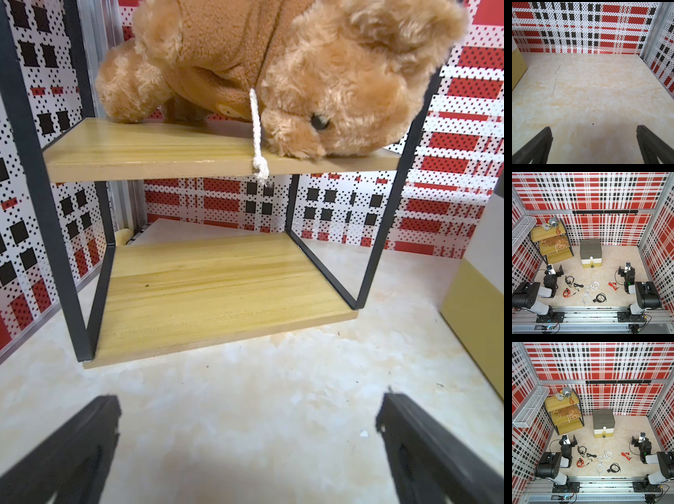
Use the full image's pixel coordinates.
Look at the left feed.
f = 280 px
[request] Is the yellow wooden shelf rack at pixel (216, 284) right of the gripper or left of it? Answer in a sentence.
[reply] From the hand's current position, the yellow wooden shelf rack at pixel (216, 284) is to the left.
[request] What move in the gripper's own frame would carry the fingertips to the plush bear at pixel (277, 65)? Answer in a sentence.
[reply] Seen from the gripper's frame, the fingertips reach the plush bear at pixel (277, 65) by moving 2.0 centimetres right, 10.5 centimetres up and 16.5 centimetres forward.
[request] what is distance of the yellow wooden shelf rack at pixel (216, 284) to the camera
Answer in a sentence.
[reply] The camera sees the yellow wooden shelf rack at pixel (216, 284) at a depth of 35.7 centimetres.
